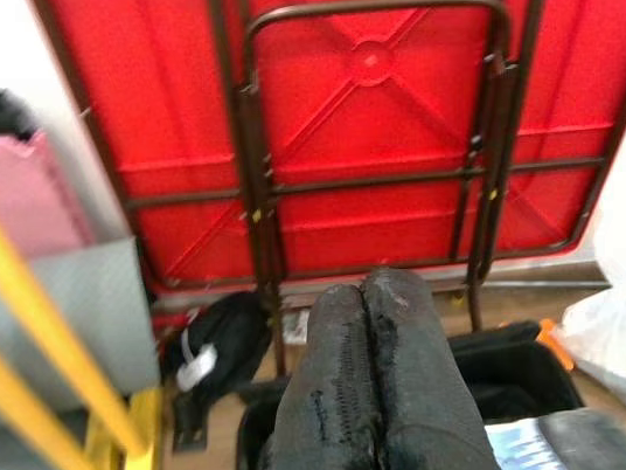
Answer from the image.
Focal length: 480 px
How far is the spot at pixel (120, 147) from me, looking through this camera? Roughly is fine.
That's 29 in.
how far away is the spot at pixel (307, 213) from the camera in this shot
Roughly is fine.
Its depth is about 33 in.
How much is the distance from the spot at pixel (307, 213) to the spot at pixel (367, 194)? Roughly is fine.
Around 4 in, point to point.
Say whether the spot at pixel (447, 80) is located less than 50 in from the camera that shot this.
Yes
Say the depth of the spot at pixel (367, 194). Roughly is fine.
Looks like 33 in.
